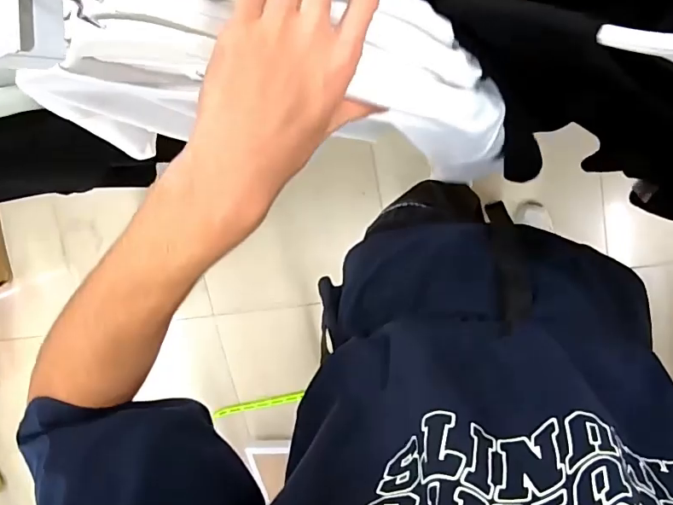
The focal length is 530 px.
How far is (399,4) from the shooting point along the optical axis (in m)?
0.326

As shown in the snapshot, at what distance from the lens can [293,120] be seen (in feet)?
0.851

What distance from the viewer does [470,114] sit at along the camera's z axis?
1.144 feet

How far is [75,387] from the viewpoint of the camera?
0.939 feet

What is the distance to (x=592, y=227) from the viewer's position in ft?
4.230

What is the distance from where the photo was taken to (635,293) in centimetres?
49.5

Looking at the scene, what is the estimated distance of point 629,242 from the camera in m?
1.279

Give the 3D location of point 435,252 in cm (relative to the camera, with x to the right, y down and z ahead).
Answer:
(9.0, 0.0, 47.2)

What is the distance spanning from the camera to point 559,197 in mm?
1306

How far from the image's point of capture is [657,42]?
222mm
